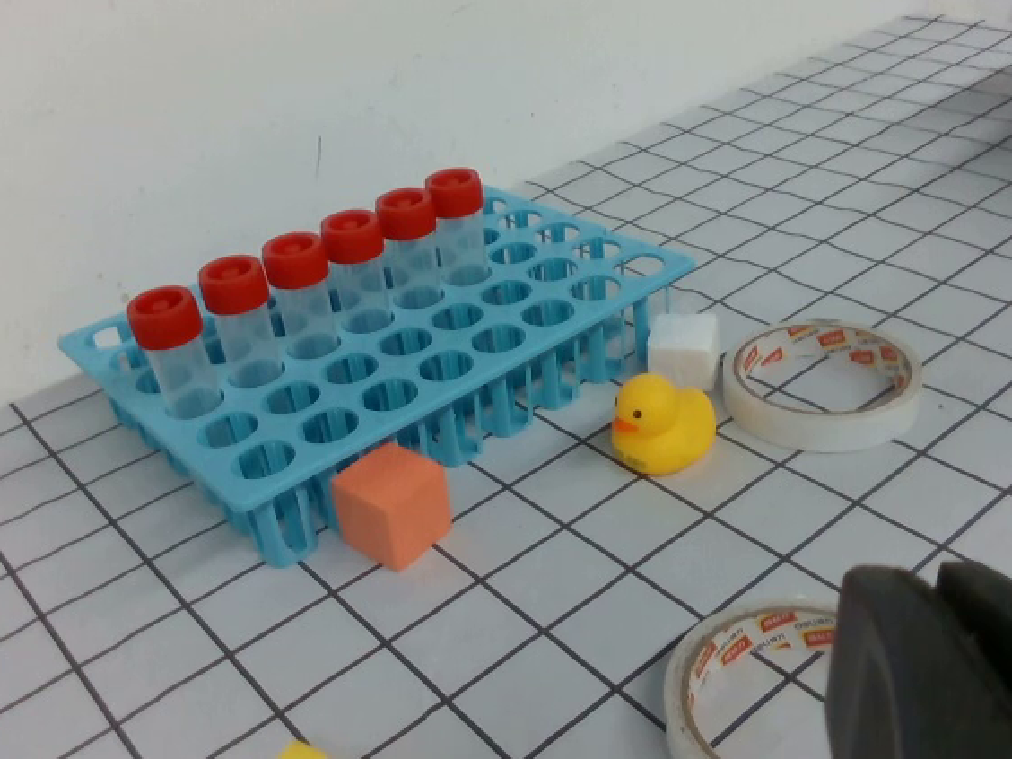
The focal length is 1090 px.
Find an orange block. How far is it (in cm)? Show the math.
Pixel: (392, 496)
Endpoints: (347, 541), (441, 465)
Size in pixels = sqrt((441 - 347)^2 + (541 - 465)^2) = 121 px
True size: about 5.2 cm
Depth = focal length * true size / size in pixels = 1090 * 5.2 / 121 = 46.8 cm
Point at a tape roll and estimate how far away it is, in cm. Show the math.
Pixel: (790, 427)
Endpoints: (724, 385), (921, 385)
Size in pixels = 921 - 724 = 197 px
True size: about 8.8 cm
Depth = focal length * true size / size in pixels = 1090 * 8.8 / 197 = 48.7 cm
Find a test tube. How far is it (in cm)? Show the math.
Pixel: (164, 313)
Endpoints: (152, 288), (202, 413)
Size in pixels = sqrt((202 - 152)^2 + (413 - 288)^2) = 135 px
True size: about 5.8 cm
Depth = focal length * true size / size in pixels = 1090 * 5.8 / 135 = 46.8 cm
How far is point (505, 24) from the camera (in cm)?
74.5
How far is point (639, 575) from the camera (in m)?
0.437
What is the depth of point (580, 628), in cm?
41.4
